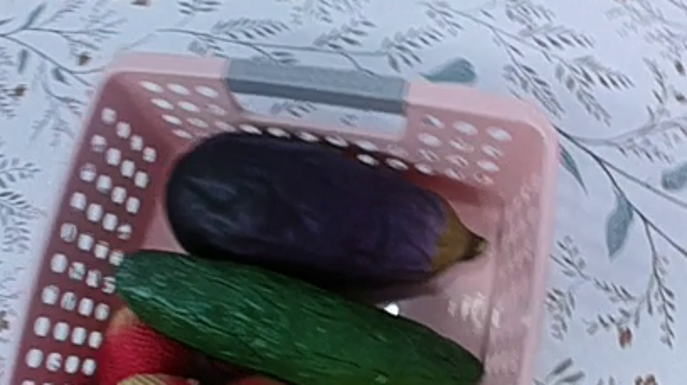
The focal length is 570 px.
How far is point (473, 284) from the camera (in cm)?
28.1
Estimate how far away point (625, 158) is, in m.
0.297
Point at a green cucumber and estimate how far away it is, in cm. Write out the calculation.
Location: (266, 321)
Edge pixels: (282, 378), (311, 287)
Apparent span = √((311 - 282)² + (378 - 287)²) = 96 px
Actual span ≈ 3.9 cm
Depth = focal length × actual span / apparent span = 570 × 3.9 / 96 = 23.2 cm
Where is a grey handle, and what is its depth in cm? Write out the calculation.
Location: (314, 84)
Edge pixels: (228, 74), (405, 96)
Apparent span = √((405 - 228)² + (96 - 74)²) = 178 px
Actual span ≈ 7.7 cm
Depth = focal length × actual span / apparent span = 570 × 7.7 / 178 = 24.7 cm
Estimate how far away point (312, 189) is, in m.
0.245
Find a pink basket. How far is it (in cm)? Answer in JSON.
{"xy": [482, 148], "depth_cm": 24.8}
